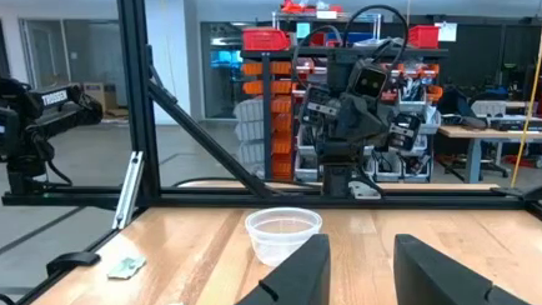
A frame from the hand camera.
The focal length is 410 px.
The distance between the lens and pixel (491,0) is four hundred seventy-seven centimetres.
From the viewpoint of this photo, pixel (147,194) is eighty centimetres away.
Pixel (189,39) is at a depth of five hundred sixty centimetres.
Pixel (33,54) is at a depth of five hundred seventy centimetres.
Looking at pixel (482,118) and pixel (536,8), the camera sits closer to pixel (482,118).
The depth of pixel (234,296) is forty-six centimetres.
